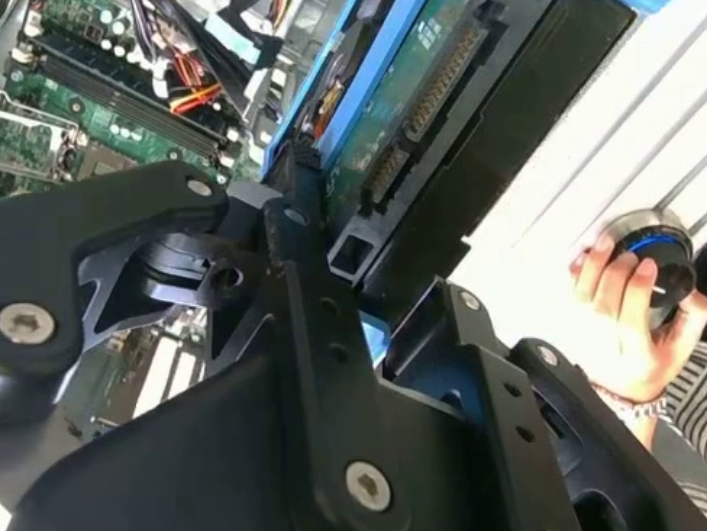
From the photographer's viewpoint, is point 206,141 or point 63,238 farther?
point 206,141

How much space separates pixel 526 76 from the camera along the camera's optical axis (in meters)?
0.107

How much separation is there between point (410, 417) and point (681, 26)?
0.419 meters

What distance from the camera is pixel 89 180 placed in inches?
3.59

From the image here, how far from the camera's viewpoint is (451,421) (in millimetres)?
91

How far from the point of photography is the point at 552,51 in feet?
0.343

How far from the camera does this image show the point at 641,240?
46.2cm

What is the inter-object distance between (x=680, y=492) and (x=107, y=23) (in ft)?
1.263

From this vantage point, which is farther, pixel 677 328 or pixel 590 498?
pixel 677 328

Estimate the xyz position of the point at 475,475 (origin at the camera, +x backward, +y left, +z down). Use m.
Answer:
(-0.082, -0.017, 0.029)

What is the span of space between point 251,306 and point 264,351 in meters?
0.018

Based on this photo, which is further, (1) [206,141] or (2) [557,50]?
(1) [206,141]

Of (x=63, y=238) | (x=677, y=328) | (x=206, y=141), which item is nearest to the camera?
(x=63, y=238)

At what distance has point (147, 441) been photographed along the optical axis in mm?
62

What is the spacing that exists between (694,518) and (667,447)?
2.580ft

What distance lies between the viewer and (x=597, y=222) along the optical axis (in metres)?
0.481

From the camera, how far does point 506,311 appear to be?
1.734 ft

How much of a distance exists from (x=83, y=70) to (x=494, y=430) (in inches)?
14.42

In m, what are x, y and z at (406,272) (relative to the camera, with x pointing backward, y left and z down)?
(-0.130, -0.012, 0.001)

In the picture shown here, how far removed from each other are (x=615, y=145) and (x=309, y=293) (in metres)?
0.419

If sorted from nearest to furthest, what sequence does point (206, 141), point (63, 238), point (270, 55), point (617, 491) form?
point (63, 238) → point (617, 491) → point (270, 55) → point (206, 141)

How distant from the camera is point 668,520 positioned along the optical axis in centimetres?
8.9

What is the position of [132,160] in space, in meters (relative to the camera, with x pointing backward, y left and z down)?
(-0.411, 0.164, -0.078)
